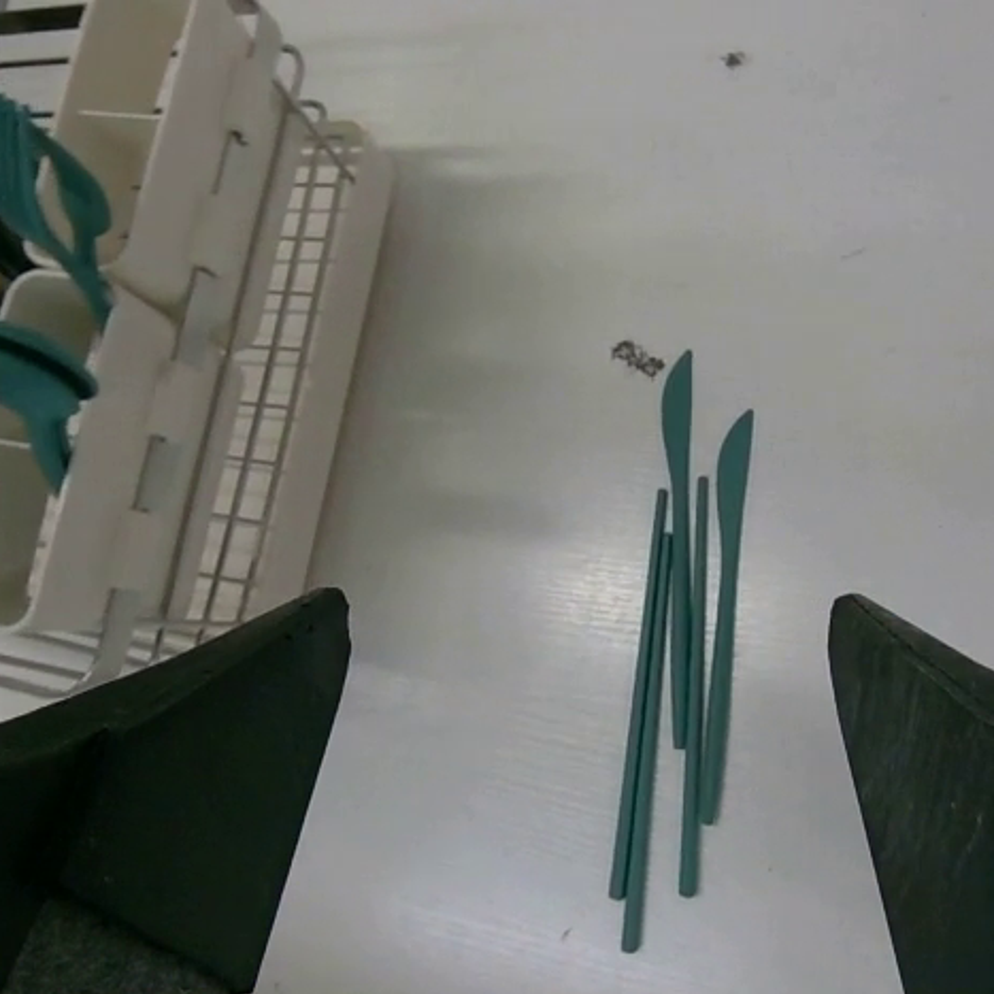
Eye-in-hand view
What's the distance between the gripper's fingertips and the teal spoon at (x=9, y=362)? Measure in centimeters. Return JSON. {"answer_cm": 19.3}
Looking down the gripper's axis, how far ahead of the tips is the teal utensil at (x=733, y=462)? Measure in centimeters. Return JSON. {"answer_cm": 19.0}
